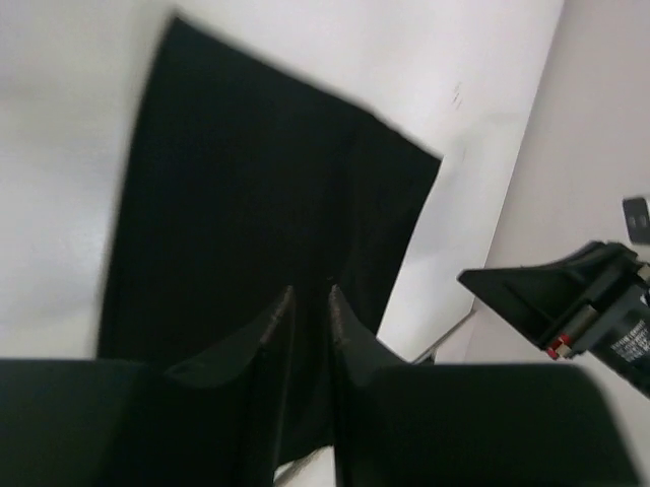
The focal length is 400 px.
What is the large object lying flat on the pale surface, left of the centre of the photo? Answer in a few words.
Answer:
A dark piece of cloth
How far are the point at (254, 203) and the spot at pixel (136, 164) from each other in mm? Leave out the unit.
Answer:
82
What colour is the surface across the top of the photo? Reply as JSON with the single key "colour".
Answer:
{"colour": "white"}
the point at (254, 203) vs the spot at pixel (136, 164), which is further away
Answer:
point at (254, 203)
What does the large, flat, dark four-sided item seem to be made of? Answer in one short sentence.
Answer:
It seems to be made of fabric.
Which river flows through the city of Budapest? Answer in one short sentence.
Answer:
The Danube flows through Budapest.
